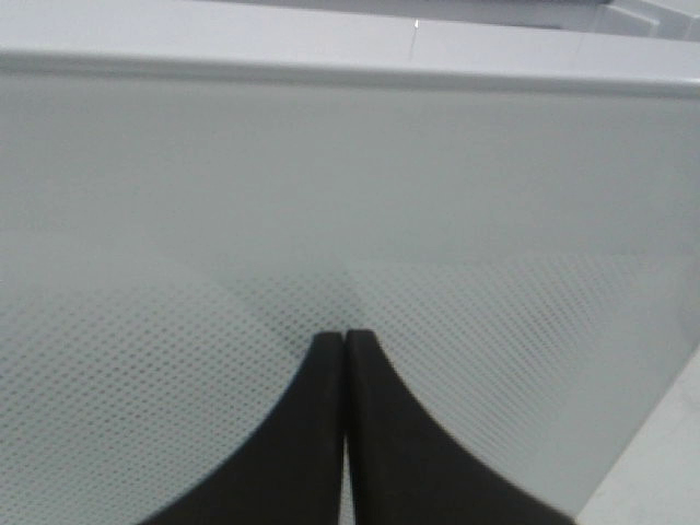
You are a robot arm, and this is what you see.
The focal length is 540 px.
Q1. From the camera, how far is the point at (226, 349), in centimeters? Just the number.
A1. 12.2

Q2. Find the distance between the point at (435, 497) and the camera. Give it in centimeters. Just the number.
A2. 6.2

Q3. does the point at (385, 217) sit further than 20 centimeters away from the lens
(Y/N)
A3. N

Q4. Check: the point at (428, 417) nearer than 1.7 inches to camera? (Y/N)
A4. N

